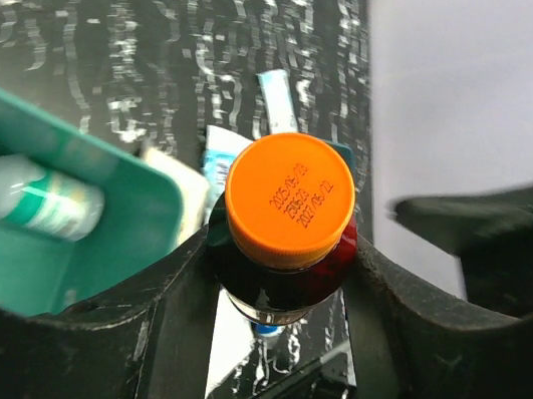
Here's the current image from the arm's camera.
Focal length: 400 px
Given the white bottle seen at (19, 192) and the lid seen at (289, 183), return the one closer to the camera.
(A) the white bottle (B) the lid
(B)
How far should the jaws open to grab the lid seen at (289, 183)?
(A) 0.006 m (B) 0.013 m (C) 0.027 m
(C)
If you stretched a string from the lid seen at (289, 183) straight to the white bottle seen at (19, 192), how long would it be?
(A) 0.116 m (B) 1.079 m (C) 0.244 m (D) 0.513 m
(C)
